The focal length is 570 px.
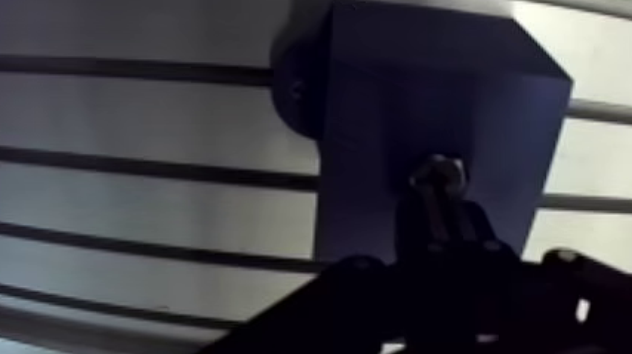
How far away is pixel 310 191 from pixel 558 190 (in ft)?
0.40

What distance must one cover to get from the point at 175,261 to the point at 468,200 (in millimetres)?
178

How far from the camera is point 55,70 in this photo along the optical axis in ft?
0.80

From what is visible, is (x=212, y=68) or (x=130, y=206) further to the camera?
(x=130, y=206)

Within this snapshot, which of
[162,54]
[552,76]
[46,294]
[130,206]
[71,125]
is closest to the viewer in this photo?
[552,76]

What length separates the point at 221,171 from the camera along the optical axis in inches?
10.51

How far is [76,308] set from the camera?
1.049ft

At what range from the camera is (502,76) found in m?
0.16

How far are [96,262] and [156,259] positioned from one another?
3.7cm

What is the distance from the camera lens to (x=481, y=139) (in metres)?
0.17

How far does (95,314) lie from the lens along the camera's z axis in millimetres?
320

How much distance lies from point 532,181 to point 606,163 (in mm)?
102

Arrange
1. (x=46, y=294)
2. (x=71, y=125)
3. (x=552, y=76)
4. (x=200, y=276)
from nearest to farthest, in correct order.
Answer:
(x=552, y=76), (x=71, y=125), (x=200, y=276), (x=46, y=294)

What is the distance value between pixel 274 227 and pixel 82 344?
0.16m

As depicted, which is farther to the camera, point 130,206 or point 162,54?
point 130,206

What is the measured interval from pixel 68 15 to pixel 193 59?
6.1 centimetres

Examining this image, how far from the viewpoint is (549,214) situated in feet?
0.87

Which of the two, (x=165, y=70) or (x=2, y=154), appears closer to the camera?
(x=165, y=70)

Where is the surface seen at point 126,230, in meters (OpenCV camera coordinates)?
(-0.098, 0.028, 0.282)

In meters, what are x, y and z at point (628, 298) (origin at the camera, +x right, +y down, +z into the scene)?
(0.070, 0.028, 0.112)

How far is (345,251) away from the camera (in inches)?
7.55

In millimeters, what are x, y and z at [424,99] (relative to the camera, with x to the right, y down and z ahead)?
(31, -22, 163)

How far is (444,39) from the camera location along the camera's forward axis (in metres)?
0.18
